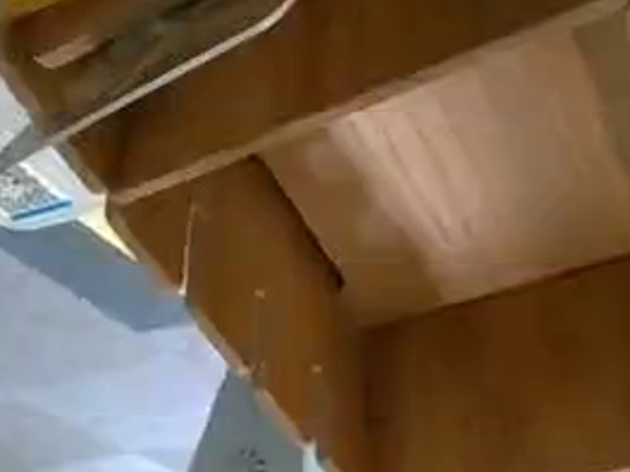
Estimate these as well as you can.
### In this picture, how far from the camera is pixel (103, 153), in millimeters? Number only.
197

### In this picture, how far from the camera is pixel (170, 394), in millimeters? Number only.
2551

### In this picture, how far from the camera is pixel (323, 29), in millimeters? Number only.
182

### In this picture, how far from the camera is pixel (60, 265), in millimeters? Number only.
1984

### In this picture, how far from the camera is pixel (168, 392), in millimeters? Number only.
2530

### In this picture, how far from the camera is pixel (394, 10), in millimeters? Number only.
175

